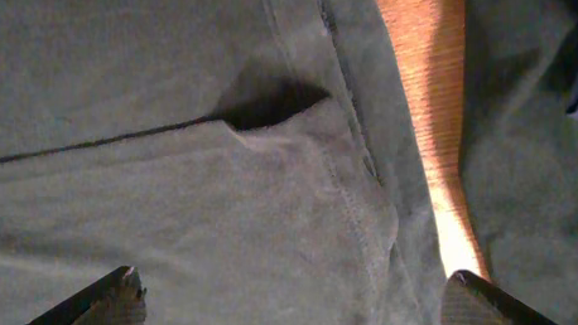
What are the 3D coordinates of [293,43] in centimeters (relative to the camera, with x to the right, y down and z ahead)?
(0.2, -5.6, 19.0)

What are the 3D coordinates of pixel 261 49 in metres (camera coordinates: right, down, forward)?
(-0.013, -0.054, 0.194)

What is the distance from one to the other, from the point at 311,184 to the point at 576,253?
11.9cm

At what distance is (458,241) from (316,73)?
107 millimetres

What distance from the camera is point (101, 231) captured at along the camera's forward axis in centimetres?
23.8

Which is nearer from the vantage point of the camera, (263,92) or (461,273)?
(461,273)

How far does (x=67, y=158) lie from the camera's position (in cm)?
22.9

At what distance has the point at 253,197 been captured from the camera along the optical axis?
8.46 inches

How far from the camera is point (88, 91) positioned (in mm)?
216

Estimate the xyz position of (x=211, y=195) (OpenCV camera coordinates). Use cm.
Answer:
(-4.1, 1.7, 21.9)

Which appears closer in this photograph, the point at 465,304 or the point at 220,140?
the point at 465,304

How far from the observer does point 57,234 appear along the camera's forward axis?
0.245 m

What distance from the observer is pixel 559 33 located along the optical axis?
13.3cm

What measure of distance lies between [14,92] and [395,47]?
20.6cm

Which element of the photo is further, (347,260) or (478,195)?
(347,260)

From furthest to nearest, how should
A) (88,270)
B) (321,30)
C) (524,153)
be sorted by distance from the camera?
(88,270)
(321,30)
(524,153)

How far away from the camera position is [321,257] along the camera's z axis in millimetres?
217

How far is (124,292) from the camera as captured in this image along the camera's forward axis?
0.286 ft

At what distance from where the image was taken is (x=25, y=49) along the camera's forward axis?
8.54 inches

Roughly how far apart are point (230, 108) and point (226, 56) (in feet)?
0.086

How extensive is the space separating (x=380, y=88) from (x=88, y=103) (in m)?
0.153

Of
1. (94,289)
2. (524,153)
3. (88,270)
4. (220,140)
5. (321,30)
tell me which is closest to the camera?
(94,289)

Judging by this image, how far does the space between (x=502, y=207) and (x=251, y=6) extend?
14.3 centimetres
